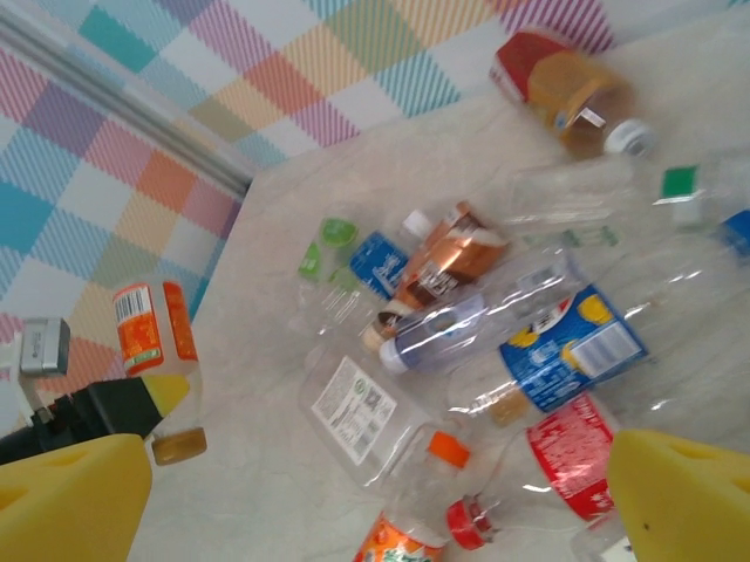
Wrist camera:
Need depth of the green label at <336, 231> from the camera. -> Approximately 20 inches
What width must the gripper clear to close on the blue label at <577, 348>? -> Approximately 2 inches
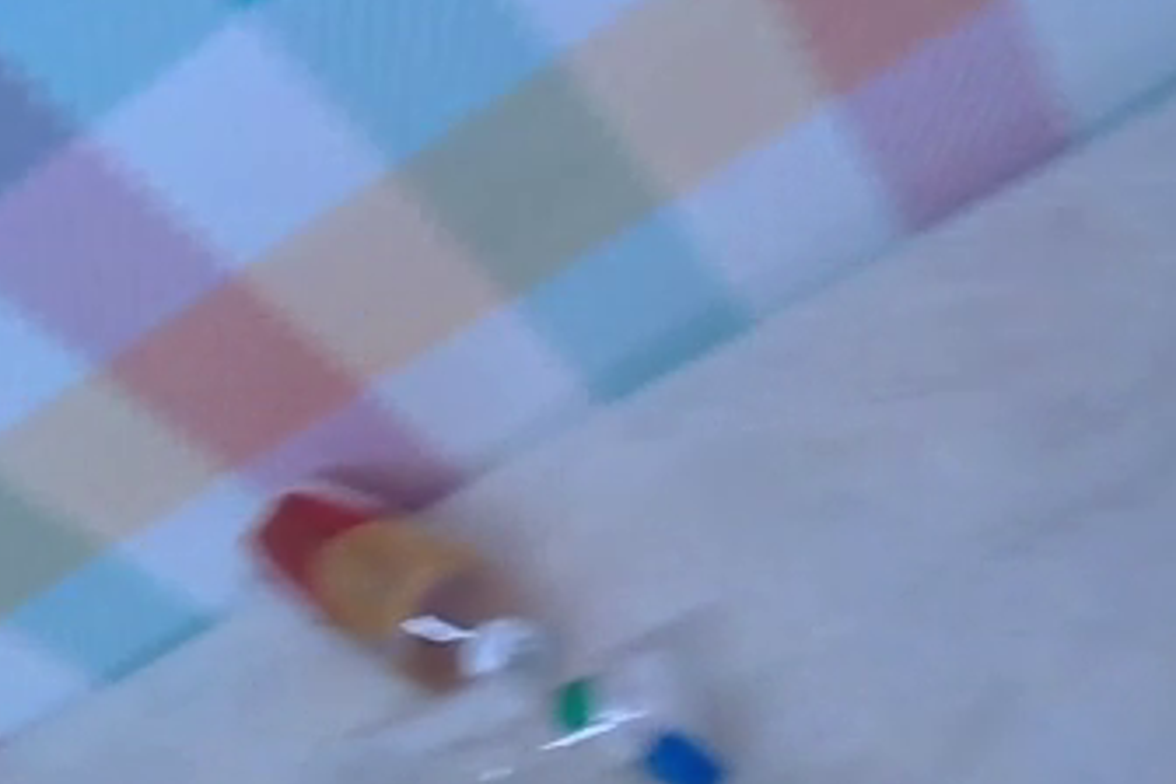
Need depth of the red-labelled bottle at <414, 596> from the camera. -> Approximately 24 inches
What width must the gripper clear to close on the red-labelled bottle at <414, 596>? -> Approximately 2 inches
